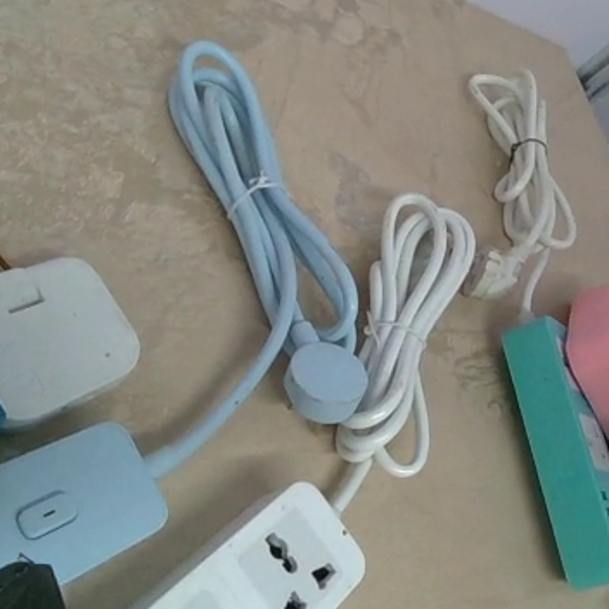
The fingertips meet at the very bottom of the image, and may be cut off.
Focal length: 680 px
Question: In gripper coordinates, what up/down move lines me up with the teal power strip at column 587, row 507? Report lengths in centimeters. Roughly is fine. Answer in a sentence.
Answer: The gripper's vertical error to the teal power strip at column 587, row 507, expressed in its own frame, is 16 cm down.

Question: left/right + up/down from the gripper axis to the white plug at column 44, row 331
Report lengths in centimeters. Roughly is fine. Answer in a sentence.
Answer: The alignment correction needed for the white plug at column 44, row 331 in the gripper's frame is 12 cm left and 3 cm down.

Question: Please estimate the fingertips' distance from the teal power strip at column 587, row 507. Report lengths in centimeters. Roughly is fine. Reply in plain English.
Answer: Distance from the fingertips to the teal power strip at column 587, row 507: 31 cm.

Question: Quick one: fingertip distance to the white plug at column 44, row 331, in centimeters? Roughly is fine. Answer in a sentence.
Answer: Measured from the fingertips, the white plug at column 44, row 331 is 20 cm away.

